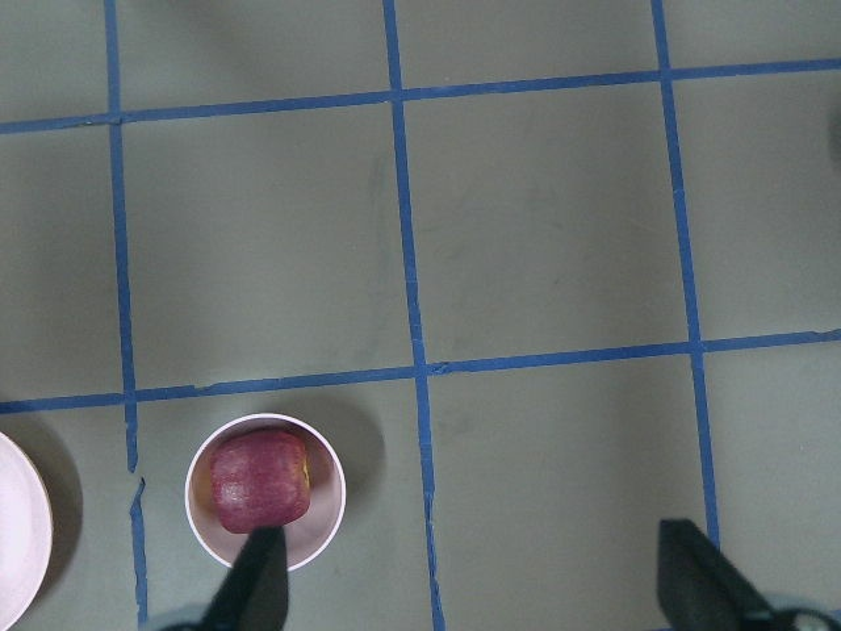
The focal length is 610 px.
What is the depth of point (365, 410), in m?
0.514
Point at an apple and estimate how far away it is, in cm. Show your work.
Location: (258, 467)
Edge pixels: (211, 486), (308, 474)
Size in pixels = √((308 - 211)² + (486 - 474)²) = 98 px
Actual size ≈ 7.2 cm
Depth = focal length · actual size / size in pixels = 610 · 7.2 / 98 = 44.8 cm
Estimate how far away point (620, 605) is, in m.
0.509
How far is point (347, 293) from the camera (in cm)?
51.7
